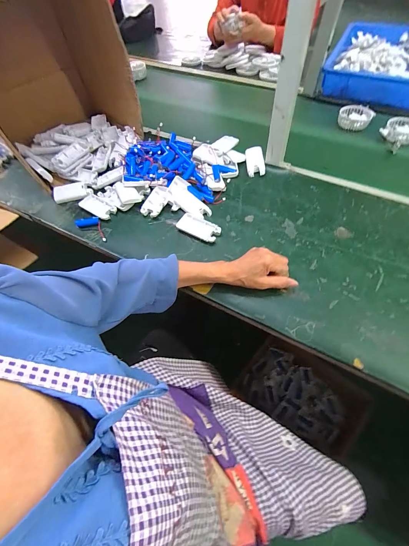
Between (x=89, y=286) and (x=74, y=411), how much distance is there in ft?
0.562

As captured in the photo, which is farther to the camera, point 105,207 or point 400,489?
point 400,489

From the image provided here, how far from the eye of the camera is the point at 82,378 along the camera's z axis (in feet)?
0.829

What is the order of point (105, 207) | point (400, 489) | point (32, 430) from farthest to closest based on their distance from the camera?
point (400, 489)
point (105, 207)
point (32, 430)

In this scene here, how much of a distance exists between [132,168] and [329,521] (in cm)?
83.7

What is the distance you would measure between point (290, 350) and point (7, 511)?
94.3 cm

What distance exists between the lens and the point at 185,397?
51.9cm

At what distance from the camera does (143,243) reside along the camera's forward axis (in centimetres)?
56.7

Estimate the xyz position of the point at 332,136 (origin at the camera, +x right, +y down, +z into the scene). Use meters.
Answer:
(0.360, -0.383, 0.734)

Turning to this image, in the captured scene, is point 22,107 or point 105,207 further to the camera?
point 22,107

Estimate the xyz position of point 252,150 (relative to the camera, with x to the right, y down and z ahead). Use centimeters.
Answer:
(12.4, -31.7, 67.7)

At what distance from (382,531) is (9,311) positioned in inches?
48.49

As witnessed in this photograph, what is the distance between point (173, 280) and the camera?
473 mm

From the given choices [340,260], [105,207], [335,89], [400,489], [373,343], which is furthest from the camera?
[400,489]

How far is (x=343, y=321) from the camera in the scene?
1.467 ft

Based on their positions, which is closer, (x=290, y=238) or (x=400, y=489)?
(x=290, y=238)

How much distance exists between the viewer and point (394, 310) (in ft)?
1.489

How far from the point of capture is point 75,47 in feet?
2.406

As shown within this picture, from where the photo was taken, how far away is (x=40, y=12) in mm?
658

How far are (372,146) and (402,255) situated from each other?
1.214 feet

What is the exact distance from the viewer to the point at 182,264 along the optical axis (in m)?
0.480

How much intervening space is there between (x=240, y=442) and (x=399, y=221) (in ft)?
1.843

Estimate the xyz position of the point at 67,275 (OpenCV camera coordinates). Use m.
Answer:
(-0.187, 0.003, 0.354)
